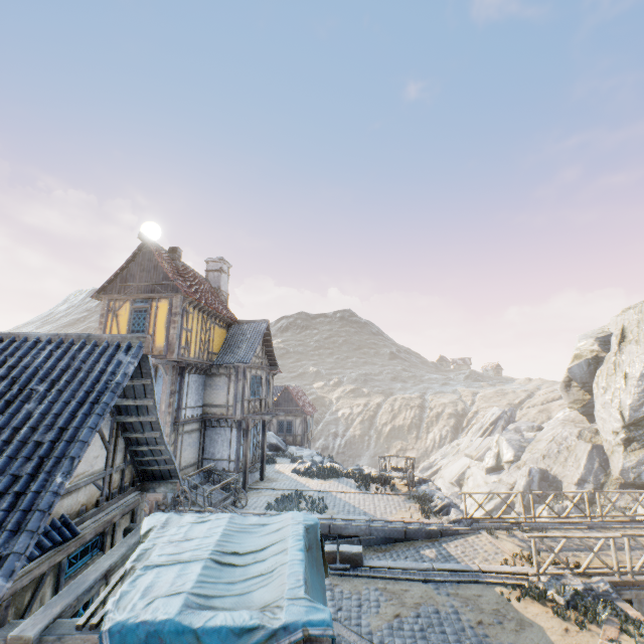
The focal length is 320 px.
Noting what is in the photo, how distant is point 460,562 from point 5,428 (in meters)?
13.4

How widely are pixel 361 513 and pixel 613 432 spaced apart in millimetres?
24032

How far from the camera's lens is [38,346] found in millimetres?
5262

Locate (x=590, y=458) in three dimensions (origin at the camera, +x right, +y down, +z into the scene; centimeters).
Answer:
(2355, 1198, 2828)

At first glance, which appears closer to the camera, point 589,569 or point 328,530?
point 589,569

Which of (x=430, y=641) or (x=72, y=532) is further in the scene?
(x=430, y=641)

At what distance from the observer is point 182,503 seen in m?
14.6

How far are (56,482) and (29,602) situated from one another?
1746 millimetres

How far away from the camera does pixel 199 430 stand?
18.2 m

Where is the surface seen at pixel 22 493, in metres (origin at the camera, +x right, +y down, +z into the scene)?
(-3.31, 1.90, 3.56)

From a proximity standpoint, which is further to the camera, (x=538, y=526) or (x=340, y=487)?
(x=340, y=487)

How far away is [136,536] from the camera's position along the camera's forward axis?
552 cm

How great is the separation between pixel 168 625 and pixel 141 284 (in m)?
15.2

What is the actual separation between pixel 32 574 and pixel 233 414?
14346mm

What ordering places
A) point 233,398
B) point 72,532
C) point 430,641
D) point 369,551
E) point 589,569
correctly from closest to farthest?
1. point 72,532
2. point 430,641
3. point 589,569
4. point 369,551
5. point 233,398

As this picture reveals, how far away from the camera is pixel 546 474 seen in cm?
3081

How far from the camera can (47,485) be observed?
3650mm

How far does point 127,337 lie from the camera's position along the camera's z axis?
547 cm

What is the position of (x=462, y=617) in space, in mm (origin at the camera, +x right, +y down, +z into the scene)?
(3556, 7481, 8156)

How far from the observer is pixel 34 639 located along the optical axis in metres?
3.32

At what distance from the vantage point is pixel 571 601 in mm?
8609

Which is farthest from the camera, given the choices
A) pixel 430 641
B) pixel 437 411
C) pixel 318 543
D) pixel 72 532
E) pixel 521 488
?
pixel 437 411

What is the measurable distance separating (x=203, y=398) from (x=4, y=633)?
15.7 m
